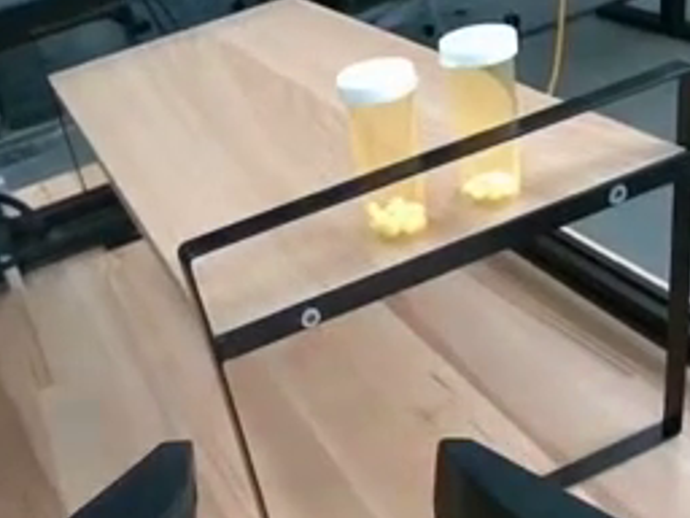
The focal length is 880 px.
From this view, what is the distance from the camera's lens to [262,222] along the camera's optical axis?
286 millimetres

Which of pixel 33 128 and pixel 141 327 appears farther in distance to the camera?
pixel 33 128

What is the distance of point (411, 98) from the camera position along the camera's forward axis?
1.010ft

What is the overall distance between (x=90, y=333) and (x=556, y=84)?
264.3cm

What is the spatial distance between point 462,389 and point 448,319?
6.6 cm

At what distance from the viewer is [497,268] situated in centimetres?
57.0

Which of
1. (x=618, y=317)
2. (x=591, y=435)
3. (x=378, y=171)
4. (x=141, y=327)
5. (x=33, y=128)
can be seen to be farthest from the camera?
(x=33, y=128)

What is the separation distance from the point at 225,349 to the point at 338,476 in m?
0.162

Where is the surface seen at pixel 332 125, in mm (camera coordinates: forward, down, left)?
(434, -65, 7)

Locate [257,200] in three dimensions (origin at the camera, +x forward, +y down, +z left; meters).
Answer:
(0.374, -0.024, 0.038)

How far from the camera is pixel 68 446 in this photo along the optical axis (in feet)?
1.569

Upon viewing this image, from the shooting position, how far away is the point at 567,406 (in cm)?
44.9

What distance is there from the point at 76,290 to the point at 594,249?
0.361 metres

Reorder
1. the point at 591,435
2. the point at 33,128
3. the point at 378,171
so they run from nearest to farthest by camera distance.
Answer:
the point at 378,171, the point at 591,435, the point at 33,128

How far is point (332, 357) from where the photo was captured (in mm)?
515

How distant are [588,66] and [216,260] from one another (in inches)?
117.27

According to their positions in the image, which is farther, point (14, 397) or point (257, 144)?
point (14, 397)

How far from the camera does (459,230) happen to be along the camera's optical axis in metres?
0.323

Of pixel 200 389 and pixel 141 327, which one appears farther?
pixel 141 327

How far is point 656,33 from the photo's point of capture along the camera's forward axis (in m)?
3.263

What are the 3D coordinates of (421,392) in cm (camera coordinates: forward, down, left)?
(47.6, 7.2, -4.0)

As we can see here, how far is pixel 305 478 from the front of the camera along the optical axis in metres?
0.430

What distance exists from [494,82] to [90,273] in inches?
16.81
